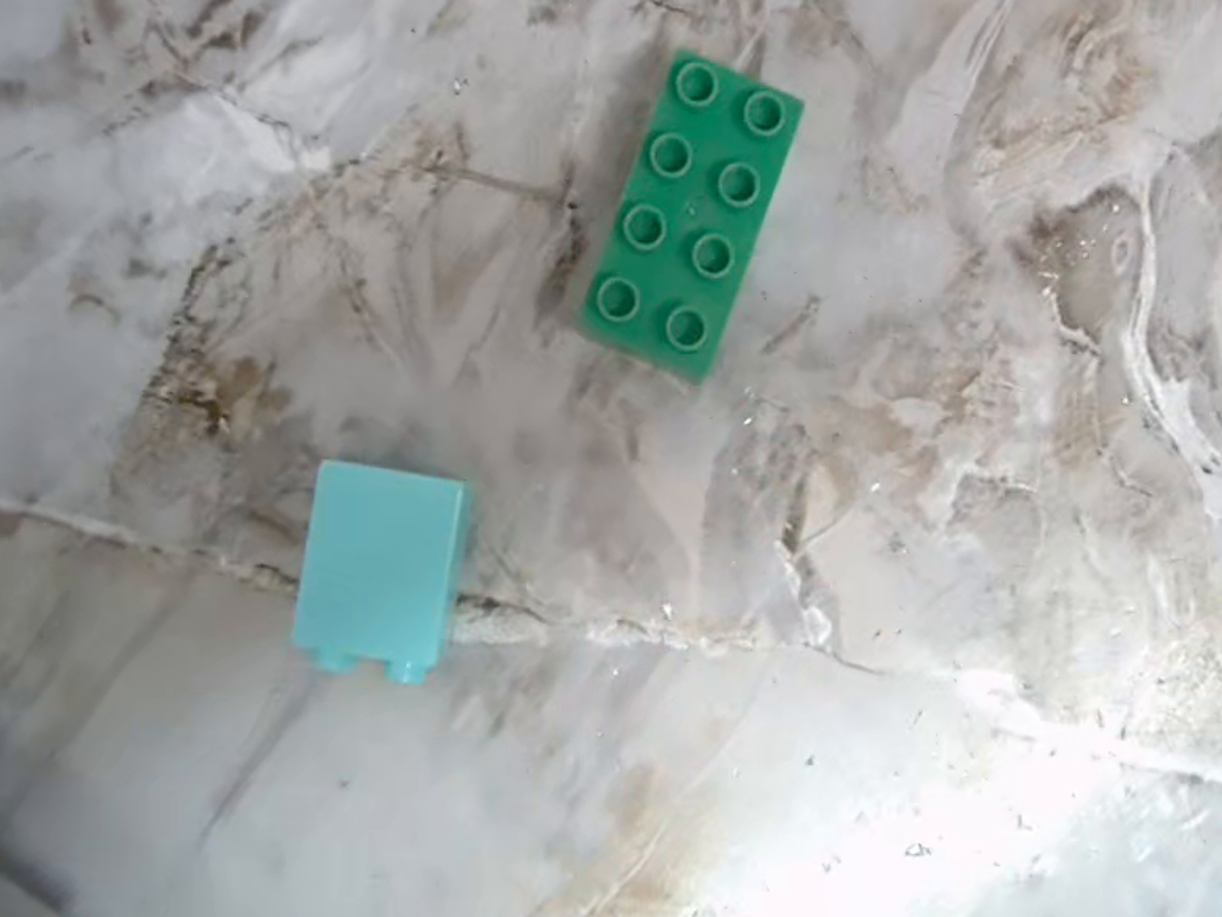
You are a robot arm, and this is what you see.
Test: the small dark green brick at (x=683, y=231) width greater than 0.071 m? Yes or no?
no
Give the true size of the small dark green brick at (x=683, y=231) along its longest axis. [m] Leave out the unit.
0.064
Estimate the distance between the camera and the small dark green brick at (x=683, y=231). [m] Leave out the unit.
0.240
